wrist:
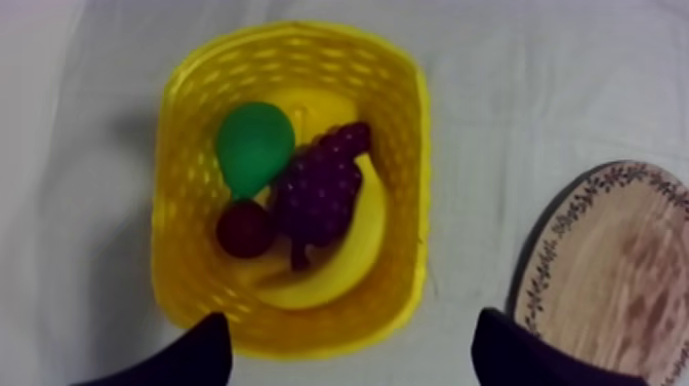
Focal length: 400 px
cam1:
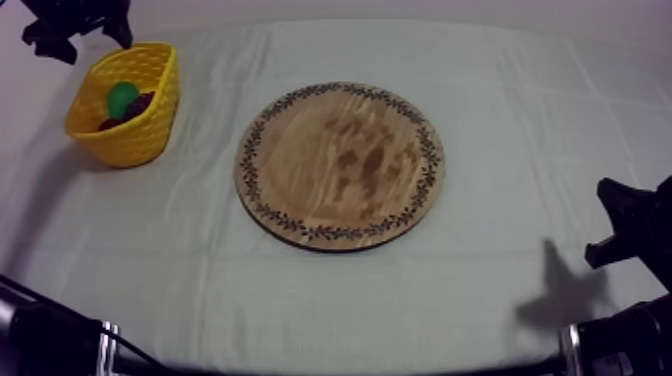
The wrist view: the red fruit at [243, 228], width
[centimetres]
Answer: 4.9 centimetres.
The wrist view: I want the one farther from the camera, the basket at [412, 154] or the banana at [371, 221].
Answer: The banana.
